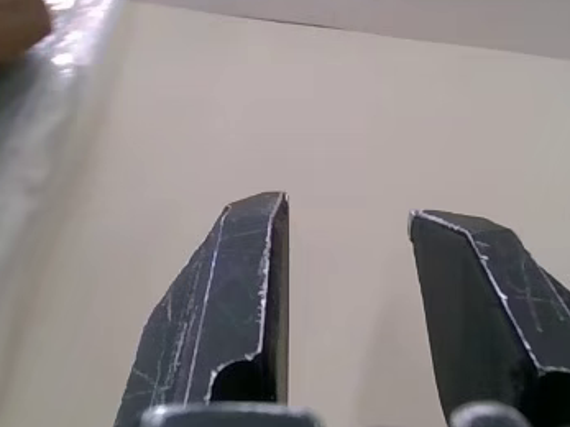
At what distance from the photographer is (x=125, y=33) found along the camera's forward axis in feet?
0.782

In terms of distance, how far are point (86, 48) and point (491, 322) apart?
19.7 cm

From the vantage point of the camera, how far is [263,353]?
6.3 centimetres

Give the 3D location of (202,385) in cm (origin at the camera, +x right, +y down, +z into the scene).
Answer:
(-0.7, 1.6, 6.0)

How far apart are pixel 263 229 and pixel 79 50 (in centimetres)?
17.3

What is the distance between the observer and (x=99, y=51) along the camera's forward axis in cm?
22.9

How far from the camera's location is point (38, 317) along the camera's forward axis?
0.165 meters

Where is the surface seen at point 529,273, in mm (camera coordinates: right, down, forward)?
(28, 7, 74)

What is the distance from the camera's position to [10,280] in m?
0.172

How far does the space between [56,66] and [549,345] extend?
7.84 inches

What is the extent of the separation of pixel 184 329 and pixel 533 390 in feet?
0.117

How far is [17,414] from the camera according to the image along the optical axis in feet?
0.497

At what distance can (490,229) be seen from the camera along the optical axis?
82 mm

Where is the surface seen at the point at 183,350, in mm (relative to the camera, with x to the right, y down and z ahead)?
(-10, 13, 64)

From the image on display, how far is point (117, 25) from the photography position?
24.1 cm

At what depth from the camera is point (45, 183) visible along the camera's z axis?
0.189 metres
